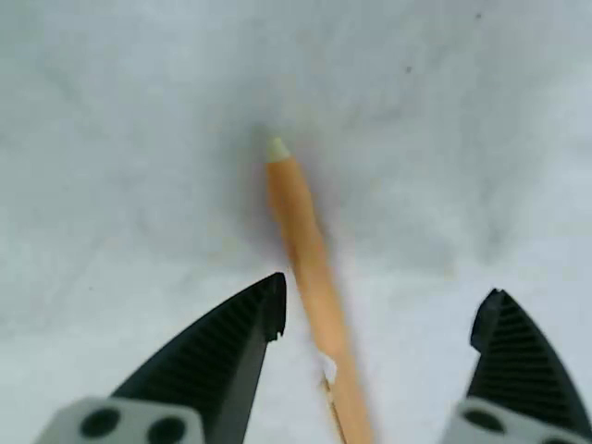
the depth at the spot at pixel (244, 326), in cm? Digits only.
11
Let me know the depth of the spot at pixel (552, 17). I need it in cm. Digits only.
15
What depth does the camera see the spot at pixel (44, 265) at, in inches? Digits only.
7
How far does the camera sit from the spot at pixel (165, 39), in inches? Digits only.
6
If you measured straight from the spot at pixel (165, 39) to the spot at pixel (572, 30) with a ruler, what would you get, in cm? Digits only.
15
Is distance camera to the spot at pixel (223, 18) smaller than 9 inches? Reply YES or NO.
YES
